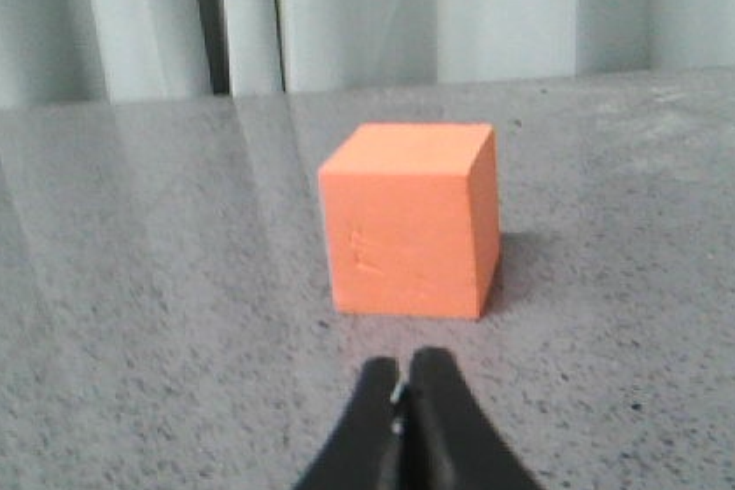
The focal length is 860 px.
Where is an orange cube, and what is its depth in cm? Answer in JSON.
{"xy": [406, 189], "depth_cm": 32.4}
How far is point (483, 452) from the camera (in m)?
0.087
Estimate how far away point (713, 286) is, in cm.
34.4
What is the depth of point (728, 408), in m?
0.272
